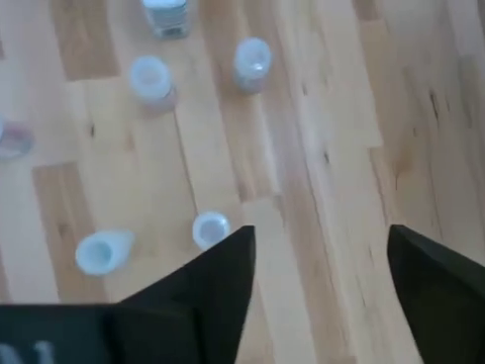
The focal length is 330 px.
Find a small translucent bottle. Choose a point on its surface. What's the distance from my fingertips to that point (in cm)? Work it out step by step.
Where the fingertips would meet: pixel (324, 241), depth ≈ 10.9 cm
Small translucent bottle: pixel (254, 56), depth ≈ 29.0 cm
Ahead = object depth - fingertip depth = 29.0 - 10.9 = 18.1 cm
Right of the fingertips ≈ -4.5 cm
Down from the fingertips ≈ -13.3 cm
Straight-line distance = √(ahead² + right² + down²) = √(18.1² + (-4.5)² + (-13.3)²) = 22.9 cm
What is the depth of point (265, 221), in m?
0.347
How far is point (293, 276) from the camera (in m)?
0.352
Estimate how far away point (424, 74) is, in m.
0.406
